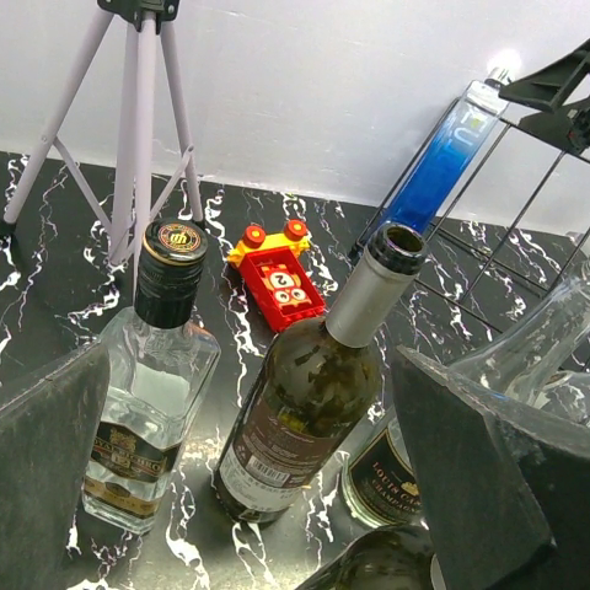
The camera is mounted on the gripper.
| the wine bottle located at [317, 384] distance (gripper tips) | 141 mm |
